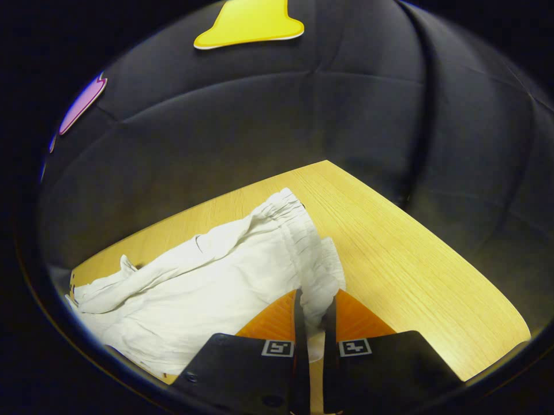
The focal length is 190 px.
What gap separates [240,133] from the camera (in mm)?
306

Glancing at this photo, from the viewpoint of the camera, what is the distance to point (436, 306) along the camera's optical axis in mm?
107

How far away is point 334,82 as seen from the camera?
0.904 ft

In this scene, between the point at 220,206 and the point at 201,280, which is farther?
the point at 220,206

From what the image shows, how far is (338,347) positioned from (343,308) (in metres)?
0.043

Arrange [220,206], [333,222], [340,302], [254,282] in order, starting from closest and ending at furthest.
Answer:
[340,302] < [254,282] < [333,222] < [220,206]

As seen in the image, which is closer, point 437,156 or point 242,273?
point 242,273

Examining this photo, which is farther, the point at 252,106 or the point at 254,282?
the point at 252,106

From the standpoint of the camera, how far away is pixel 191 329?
132mm

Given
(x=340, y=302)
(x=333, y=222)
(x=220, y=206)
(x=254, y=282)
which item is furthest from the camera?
(x=220, y=206)

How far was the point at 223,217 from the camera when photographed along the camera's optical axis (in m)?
0.327

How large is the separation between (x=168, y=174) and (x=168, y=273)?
0.201 m

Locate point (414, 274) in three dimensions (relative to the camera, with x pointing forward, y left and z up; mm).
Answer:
(152, -150, -86)

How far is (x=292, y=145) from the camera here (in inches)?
14.41

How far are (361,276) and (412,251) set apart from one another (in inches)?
3.26

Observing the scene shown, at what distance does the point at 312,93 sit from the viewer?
0.286 meters

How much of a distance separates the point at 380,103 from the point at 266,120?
26.8 centimetres

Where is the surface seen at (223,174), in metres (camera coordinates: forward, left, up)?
(0.356, 0.109, 0.073)

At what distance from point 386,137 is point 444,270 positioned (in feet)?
1.200

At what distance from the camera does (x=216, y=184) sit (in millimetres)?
365

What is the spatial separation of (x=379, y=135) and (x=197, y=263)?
18.44 inches

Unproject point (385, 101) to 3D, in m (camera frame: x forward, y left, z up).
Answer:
(0.303, -0.234, 0.283)

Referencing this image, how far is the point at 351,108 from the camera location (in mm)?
328
